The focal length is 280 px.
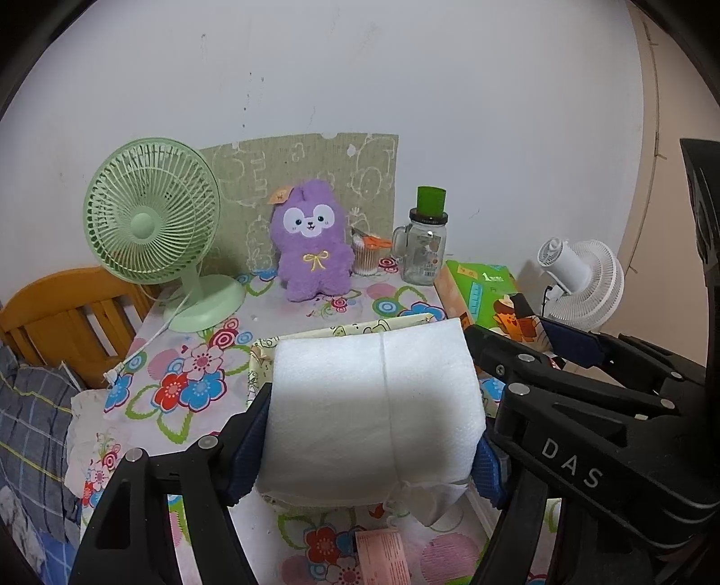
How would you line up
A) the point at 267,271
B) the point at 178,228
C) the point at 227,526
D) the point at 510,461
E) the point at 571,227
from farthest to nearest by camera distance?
1. the point at 571,227
2. the point at 267,271
3. the point at 178,228
4. the point at 510,461
5. the point at 227,526

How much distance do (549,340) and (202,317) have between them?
473 millimetres

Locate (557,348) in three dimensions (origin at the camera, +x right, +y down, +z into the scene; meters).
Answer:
(0.113, 0.019, 0.132)

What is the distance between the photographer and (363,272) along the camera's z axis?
556 millimetres

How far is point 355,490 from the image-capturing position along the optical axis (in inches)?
3.15

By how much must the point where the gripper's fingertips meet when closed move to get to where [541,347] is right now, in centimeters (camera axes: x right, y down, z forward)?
(10.2, -1.6, 0.3)

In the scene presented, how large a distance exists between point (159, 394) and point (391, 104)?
0.639 m

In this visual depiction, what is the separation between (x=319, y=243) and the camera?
0.452 meters

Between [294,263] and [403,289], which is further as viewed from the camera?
[403,289]

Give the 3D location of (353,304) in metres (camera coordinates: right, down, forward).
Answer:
(-0.017, -0.017, 0.476)

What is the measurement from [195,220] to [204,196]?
0.033 meters

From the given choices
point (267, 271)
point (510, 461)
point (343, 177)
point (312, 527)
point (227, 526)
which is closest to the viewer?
point (227, 526)

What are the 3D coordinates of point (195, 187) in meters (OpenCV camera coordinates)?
(-0.210, -0.159, 0.274)

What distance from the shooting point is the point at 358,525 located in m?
0.200

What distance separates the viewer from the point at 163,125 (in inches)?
12.89

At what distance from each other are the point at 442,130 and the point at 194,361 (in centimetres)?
63.5

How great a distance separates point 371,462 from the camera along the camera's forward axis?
0.257 feet

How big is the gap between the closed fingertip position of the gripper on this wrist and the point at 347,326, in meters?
0.150

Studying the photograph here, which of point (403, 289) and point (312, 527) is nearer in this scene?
point (312, 527)

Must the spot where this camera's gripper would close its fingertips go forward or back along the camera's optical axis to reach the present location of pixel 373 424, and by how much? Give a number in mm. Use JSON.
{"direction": "back", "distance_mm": 46}

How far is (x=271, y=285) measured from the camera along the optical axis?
52.4cm

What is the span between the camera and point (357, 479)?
7.8 centimetres

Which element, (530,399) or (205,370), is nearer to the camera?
(530,399)

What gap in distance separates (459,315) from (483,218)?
1.945 feet

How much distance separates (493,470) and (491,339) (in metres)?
0.065

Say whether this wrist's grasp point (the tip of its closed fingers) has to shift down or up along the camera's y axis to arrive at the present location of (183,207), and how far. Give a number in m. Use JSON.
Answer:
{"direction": "up", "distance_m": 0.169}

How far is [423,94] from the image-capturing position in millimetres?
419
